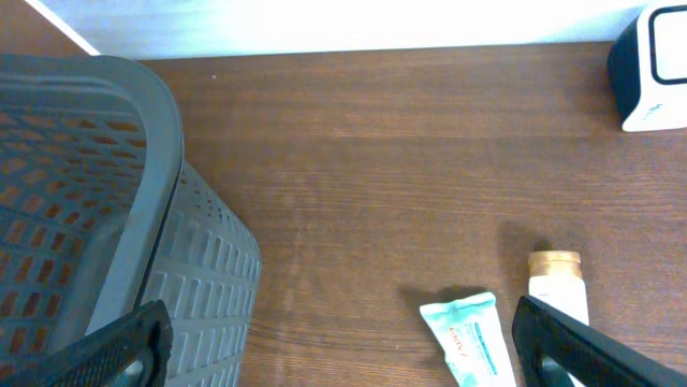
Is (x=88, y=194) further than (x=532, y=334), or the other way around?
(x=88, y=194)

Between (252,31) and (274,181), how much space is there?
9.31 inches

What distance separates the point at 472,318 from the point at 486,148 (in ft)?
0.708

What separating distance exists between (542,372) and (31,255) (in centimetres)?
48.5

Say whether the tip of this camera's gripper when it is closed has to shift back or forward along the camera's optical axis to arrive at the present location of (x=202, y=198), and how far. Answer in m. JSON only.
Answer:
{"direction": "forward", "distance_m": 0.162}

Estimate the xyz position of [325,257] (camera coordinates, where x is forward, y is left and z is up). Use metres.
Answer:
(0.436, 0.025, -0.079)

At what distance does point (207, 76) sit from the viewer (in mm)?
566

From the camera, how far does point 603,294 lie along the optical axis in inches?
14.85

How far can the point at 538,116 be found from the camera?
45.9cm

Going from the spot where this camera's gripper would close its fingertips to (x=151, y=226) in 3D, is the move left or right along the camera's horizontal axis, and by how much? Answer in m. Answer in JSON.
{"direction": "left", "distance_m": 0.092}

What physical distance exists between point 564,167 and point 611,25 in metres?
0.211

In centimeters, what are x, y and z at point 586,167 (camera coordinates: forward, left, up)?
(42.7, -29.8, 3.4)

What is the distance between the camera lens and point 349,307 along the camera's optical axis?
0.411 m

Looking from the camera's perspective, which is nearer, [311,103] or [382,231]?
[382,231]

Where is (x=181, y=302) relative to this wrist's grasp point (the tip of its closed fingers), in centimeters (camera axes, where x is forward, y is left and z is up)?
(14.0, 11.0, -3.9)

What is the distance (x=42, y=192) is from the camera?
364 mm

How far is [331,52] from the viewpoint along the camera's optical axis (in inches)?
21.46

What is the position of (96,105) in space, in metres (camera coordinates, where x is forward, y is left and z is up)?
(0.232, 0.168, 0.059)

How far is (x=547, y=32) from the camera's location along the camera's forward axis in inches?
18.91

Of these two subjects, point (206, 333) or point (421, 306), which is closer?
point (206, 333)

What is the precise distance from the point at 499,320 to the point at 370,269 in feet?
0.503

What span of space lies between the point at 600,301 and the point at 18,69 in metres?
0.547

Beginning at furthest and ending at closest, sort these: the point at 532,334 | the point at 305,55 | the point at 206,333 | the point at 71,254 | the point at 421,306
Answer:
1. the point at 305,55
2. the point at 71,254
3. the point at 421,306
4. the point at 206,333
5. the point at 532,334

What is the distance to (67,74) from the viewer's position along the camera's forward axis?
214 millimetres

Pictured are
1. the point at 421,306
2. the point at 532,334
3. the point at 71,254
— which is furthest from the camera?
the point at 71,254

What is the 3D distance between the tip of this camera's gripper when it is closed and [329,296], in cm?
33.6

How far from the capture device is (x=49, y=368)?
0.199ft
